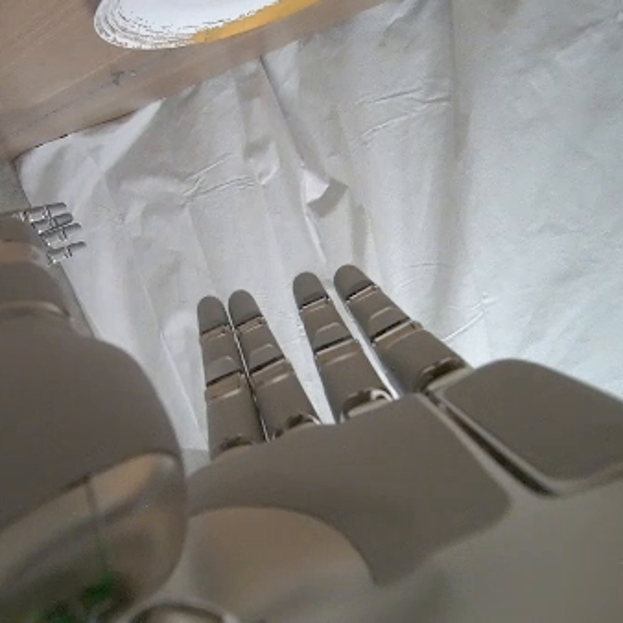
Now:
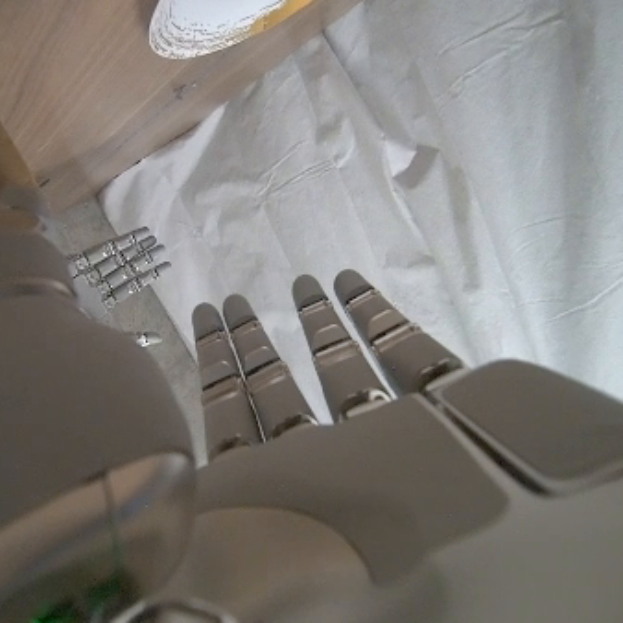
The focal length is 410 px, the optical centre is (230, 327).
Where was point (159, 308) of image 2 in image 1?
[67, 288]
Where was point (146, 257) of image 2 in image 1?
[60, 233]
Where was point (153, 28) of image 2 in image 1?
[100, 13]
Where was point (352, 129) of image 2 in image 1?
[277, 153]
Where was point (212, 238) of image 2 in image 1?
[134, 228]
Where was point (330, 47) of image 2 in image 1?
[266, 73]
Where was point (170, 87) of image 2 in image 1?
[108, 70]
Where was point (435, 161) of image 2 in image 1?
[344, 196]
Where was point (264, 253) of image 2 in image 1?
[183, 252]
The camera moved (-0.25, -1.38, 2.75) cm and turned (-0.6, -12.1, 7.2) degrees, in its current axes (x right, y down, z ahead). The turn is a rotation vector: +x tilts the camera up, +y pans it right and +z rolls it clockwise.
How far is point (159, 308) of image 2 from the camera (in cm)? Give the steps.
Same point in image 1: (67, 288)
Lens distortion: small
Corrected for the turn = (67, 288) rotated by (0.6, 12.1, -7.2) degrees = (157, 300)
Disparity in y = 300 - 308 = -8 px, too small to triangulate
Depth by eye ≈ 114.6 cm
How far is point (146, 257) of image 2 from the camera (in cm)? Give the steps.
Same point in image 1: (60, 233)
Lens distortion: small, but non-square pixels can throw off triangulation
Depth by eye ≈ 57.3 cm
